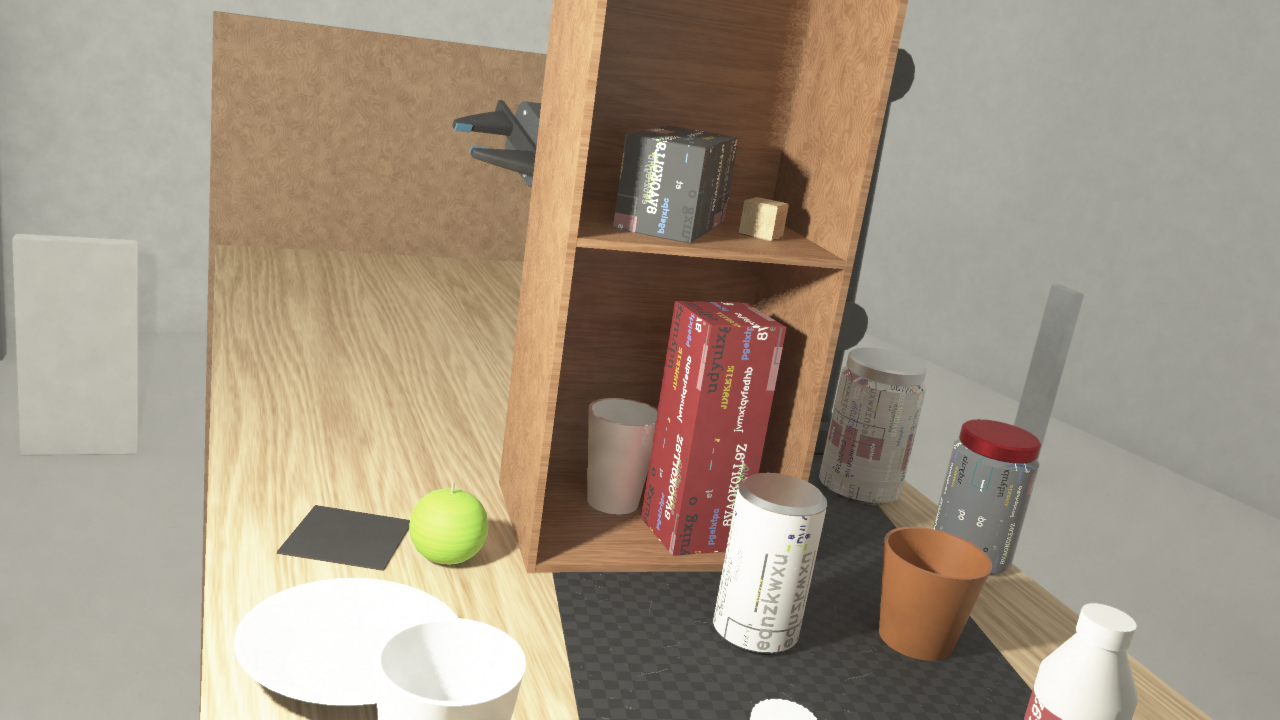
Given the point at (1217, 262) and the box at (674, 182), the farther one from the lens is the point at (1217, 262).
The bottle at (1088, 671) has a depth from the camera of 61.6cm.
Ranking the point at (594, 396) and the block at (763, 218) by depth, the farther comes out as the point at (594, 396).
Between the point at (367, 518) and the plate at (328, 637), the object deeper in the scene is the point at (367, 518).
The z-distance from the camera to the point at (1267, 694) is 265.6cm.
